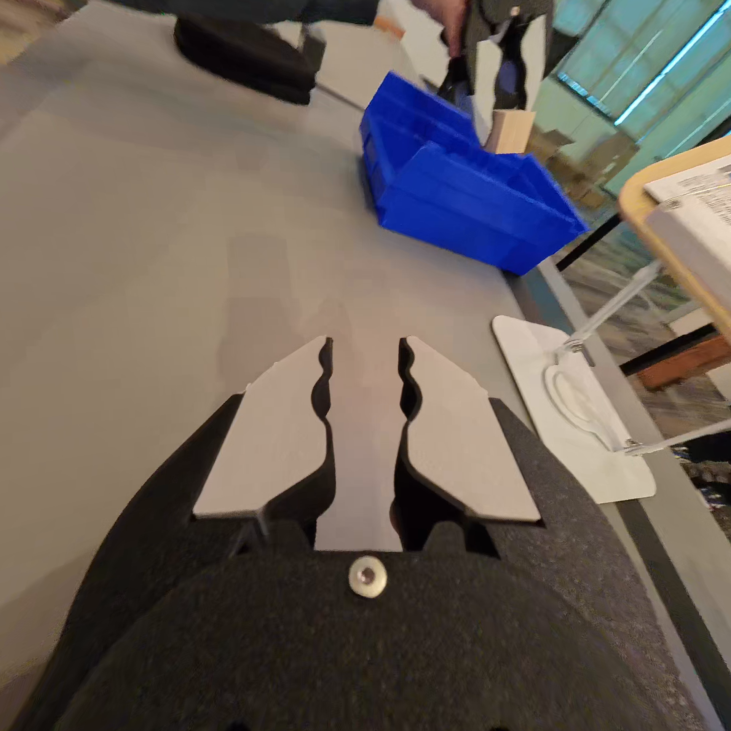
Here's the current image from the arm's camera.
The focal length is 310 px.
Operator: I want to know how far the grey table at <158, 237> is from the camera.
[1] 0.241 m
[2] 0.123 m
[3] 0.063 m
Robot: [1] 0.241 m
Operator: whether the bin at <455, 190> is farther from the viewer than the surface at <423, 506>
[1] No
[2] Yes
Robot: [2] Yes
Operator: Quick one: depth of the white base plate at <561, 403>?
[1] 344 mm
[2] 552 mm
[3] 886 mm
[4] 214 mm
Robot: [1] 344 mm
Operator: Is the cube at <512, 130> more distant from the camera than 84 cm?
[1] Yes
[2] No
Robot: [2] No
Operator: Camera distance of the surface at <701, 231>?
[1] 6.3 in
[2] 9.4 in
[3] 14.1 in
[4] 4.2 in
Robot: [2] 9.4 in
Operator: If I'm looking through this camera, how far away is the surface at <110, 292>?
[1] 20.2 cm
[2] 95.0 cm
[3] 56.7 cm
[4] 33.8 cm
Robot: [1] 20.2 cm
